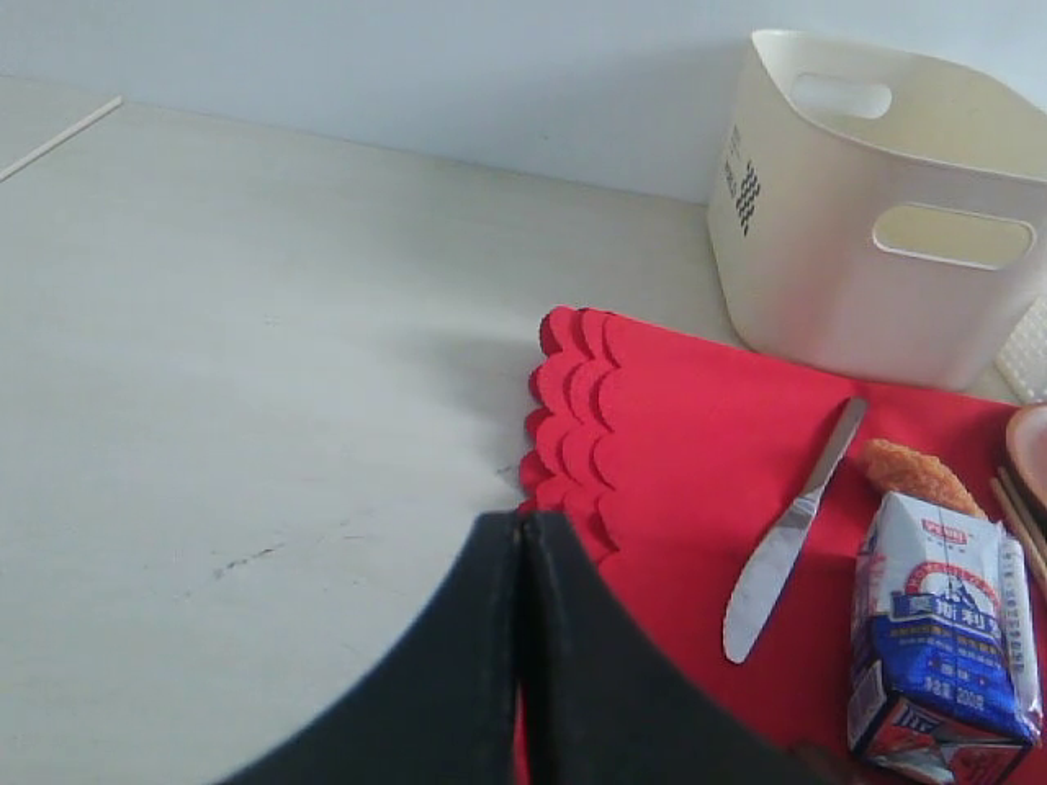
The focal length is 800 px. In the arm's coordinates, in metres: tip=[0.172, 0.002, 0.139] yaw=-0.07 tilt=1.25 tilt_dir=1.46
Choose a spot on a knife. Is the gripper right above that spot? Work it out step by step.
Knife: pixel (792, 550)
Where the gripper would land: below the picture
Error right in the picture ≈ 0.144 m
Error up in the picture ≈ 0.152 m
Picture right, in the arm's axes = (cos(yaw), sin(yaw)) = (cos(-0.07), sin(-0.07)) = (0.998, -0.070)
Picture up, in the arm's axes = (-sin(yaw), cos(yaw)) = (0.070, 0.998)
Move = error right × picture right + error up × picture up = 0.144 × (0.998, -0.070) + 0.152 × (0.070, 0.998) = (0.154, 0.142) m
Goal = tip + move = (0.172, 0.002) + (0.154, 0.142) = (0.326, 0.144) m
Length of the move = √(0.154² + 0.142²) = 0.209 m
Lined up (within 0.02 m)? 0.209 ≥ 0.02, so no
